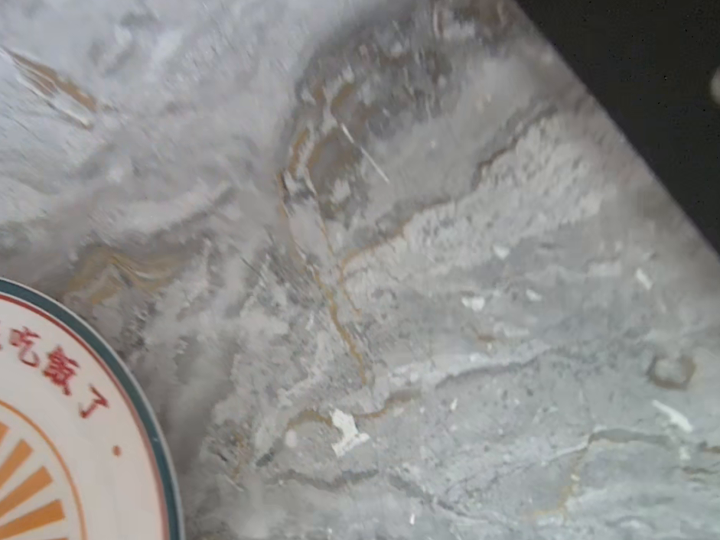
**Question:** i need the depth for the spot at pixel (359, 235)
Answer in a sentence.
**Answer:** From the lens, the spot at pixel (359, 235) is about 192 mm away.

**Question:** From this vantage point, how far off is the spot at pixel (717, 112)? Answer in a sentence.
**Answer:** Along the camera's viewing axis, the spot at pixel (717, 112) is 147 mm out.

**Question:** For the spot at pixel (348, 476) and the spot at pixel (202, 121), whose distance to the camera is larger? Answer in a sentence.
**Answer:** Given the spot at pixel (348, 476) and the spot at pixel (202, 121), the farther one from the lens is the spot at pixel (202, 121).

**Question:** Report the depth value at the spot at pixel (395, 342). Answer in a sentence.
**Answer:** The spot at pixel (395, 342) has a depth from the camera of 184 mm.

**Question:** How far off is the spot at pixel (344, 226) from whoever took this picture? Answer in a sentence.
**Answer:** The camera is separated from the spot at pixel (344, 226) by 192 mm.

